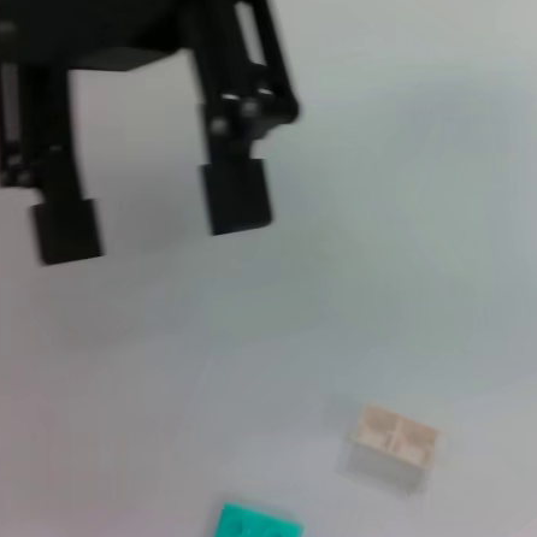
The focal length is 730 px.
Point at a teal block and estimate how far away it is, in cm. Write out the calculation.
Pixel: (242, 529)
Edges: (217, 526), (301, 526)
Span in the image = 301 - 217 = 84 px
Physical span ~ 3.1 cm
Distance = focal length * physical span / span in the image = 730 * 3.1 / 84 = 26.9 cm
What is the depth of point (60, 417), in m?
0.31
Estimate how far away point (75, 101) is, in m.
0.37
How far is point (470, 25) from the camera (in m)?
0.36
